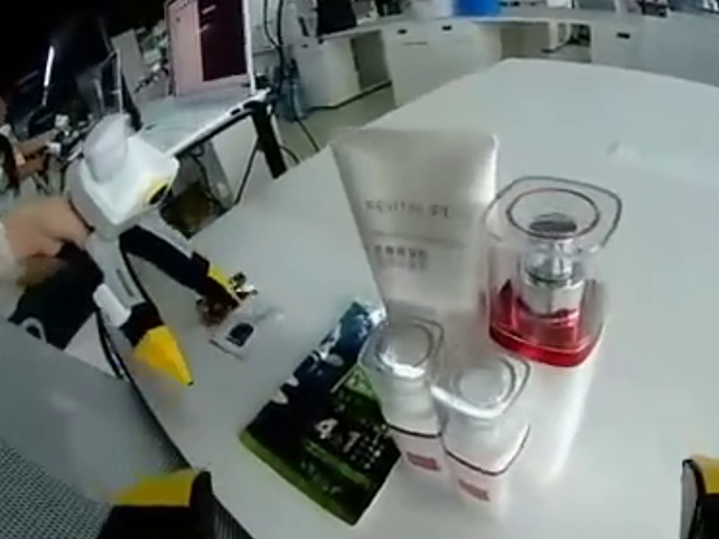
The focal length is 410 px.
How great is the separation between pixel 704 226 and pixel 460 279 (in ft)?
1.136

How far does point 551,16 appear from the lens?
1.990 meters

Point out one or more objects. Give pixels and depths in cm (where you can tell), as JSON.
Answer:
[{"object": "white tube", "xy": [418, 225], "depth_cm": 13.3}, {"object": "clear-capped red pump bottle", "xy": [549, 292]}]

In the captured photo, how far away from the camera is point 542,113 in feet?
1.986

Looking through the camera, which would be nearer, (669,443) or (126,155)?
(669,443)

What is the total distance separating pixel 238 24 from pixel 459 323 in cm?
59.2

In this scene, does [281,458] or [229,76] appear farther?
[229,76]

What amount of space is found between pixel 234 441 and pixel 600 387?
0.838 feet

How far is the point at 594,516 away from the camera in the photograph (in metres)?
0.159

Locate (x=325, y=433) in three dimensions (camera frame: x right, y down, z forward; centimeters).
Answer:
(-2.6, 10.7, 25.3)

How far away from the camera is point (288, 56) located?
3443 mm

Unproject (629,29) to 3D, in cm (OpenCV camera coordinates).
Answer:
(132.2, -131.7, 152.6)

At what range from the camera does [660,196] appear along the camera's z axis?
1.159 feet

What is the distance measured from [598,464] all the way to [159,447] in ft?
1.059

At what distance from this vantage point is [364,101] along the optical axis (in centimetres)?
345.5

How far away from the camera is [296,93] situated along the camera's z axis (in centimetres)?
353.6

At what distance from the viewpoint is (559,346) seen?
0.115 m

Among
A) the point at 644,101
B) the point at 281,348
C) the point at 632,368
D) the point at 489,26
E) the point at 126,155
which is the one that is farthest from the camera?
the point at 489,26
